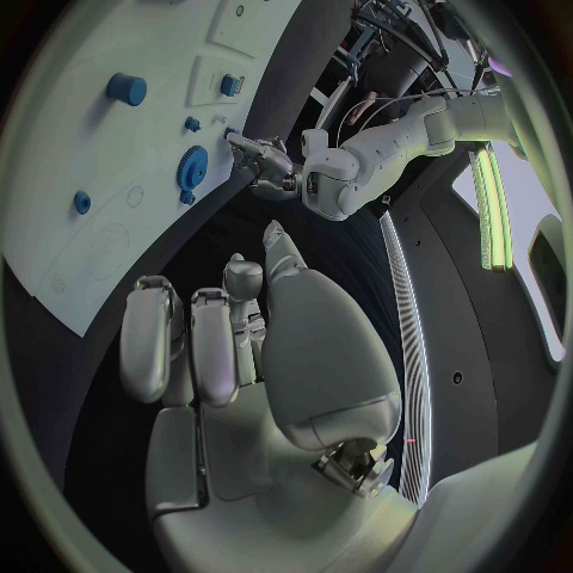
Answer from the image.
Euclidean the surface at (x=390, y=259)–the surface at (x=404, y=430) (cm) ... 181
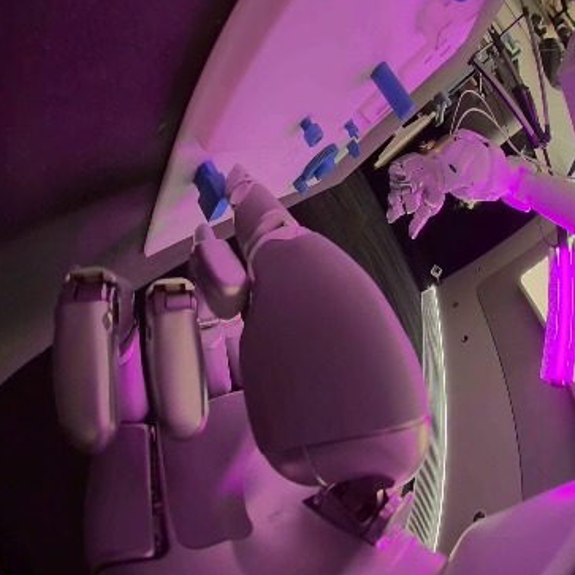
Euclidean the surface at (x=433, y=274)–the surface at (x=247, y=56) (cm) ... 358
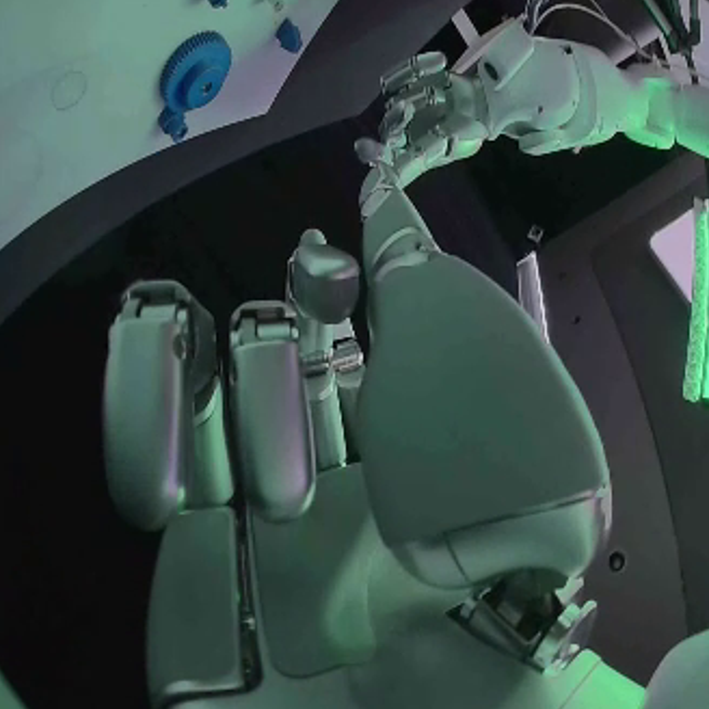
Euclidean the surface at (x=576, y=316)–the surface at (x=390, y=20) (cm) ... 223
